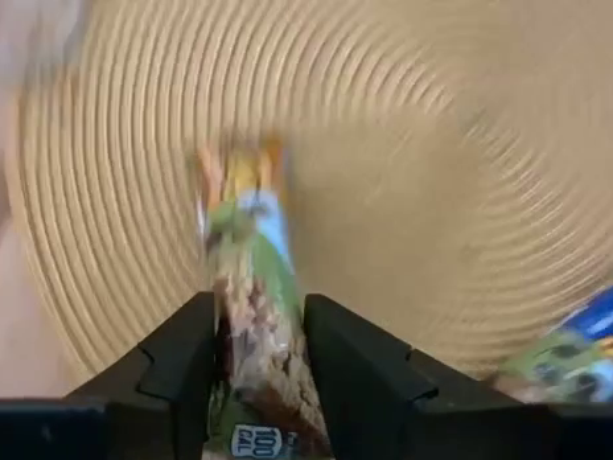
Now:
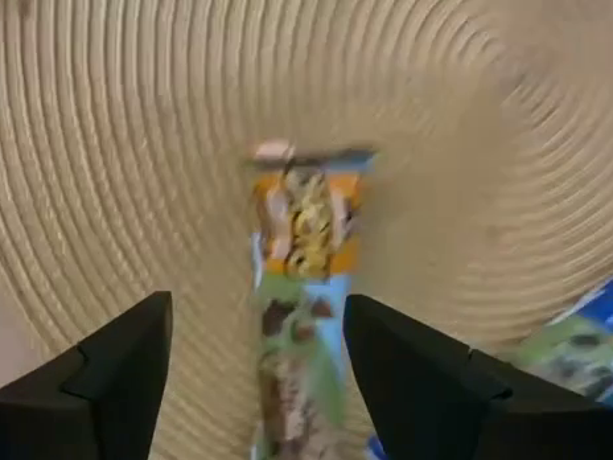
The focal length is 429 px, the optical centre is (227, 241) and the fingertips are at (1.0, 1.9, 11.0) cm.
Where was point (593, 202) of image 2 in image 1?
[565, 224]
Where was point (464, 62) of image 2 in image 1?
[422, 109]
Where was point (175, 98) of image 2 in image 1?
[183, 150]
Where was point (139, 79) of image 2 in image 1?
[156, 137]
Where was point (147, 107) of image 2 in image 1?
[162, 158]
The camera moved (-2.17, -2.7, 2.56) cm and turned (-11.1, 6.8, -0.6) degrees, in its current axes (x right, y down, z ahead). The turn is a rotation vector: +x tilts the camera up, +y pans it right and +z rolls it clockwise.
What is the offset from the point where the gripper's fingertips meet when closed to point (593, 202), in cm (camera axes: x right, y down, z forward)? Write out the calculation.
Same point in image 1: (565, 224)
Lens distortion: small
Corrected for the turn = (565, 224) rotated by (11.1, -6.8, 0.6) degrees = (497, 147)
Shift in x = 497 − 593 = -96 px
Pixels from centre = 497 − 227 = 270 px
Depth = (focal length × move right − pixels from centre × move ahead) / shift = (429 × (-2.17) − 270 × 2.56) / (-96) = (-930.93 − 691.2) / (-96) = -1622.13 / (-96) = 16.9 cm
Right of the camera ≈ 14.6 cm
Down from the camera ≈ -1.5 cm
Offset = (right, down, depth) − fingertips = (14.6, -1.5, 16.9) − (1.0, 1.9, 11.0) = (13.6, -3.4, 5.9) cm
Would the fingertips close on that exact spot? no
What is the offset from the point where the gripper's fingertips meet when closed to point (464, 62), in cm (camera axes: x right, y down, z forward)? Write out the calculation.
Same point in image 1: (422, 109)
Lens distortion: small
Corrected for the turn = (422, 109) rotated by (11.1, -6.8, 0.6) degrees = (378, 22)
Shift in x = 378 − 464 = -86 px
Pixels from centre = 378 − 227 = 151 px
Depth = (focal length × move right − pixels from centre × move ahead) / shift = (429 × (-2.17) − 151 × 2.56) / (-86) = (-930.93 − 386.56) / (-86) = -1317.49 / (-86) = 15.3 cm
Right of the camera = (x − centre x) × depth / focal length = (464 − 227) × 15.3 / 429 = 8.5 cm
Down from the camera = (y − centre y) × depth / focal length = (62 − 241) × 15.3 / 429 = -6.4 cm
Offset = (right, down, depth) − fingertips = (8.5, -6.4, 15.3) − (1.0, 1.9, 11.0) = (7.5, -8.3, 4.3) cm
Would the fingertips close on that exact spot? no
